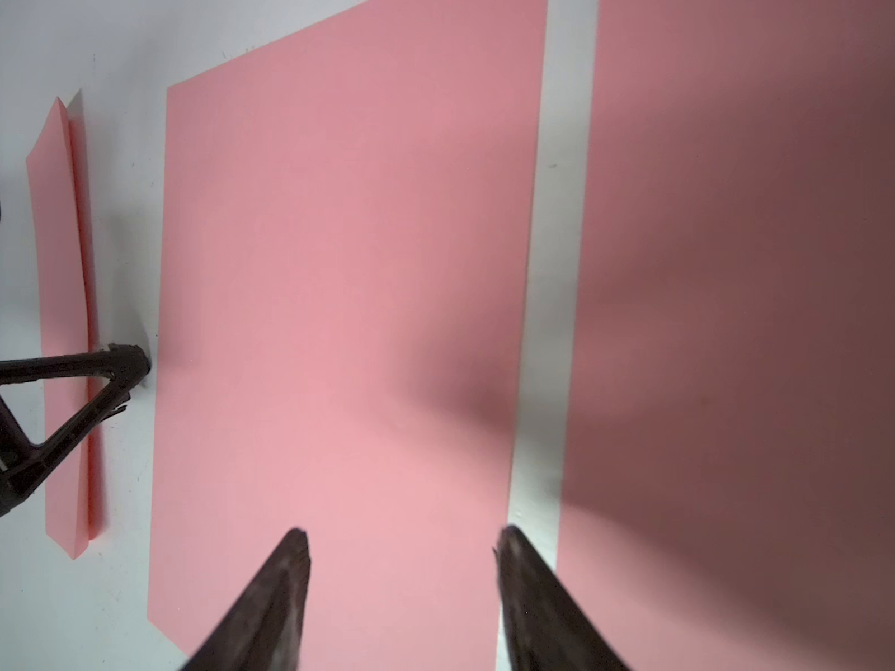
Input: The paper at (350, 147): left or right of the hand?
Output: left
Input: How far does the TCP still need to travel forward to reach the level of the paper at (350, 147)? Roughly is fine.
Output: 10 cm
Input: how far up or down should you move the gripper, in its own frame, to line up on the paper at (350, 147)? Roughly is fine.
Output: up by 8 cm
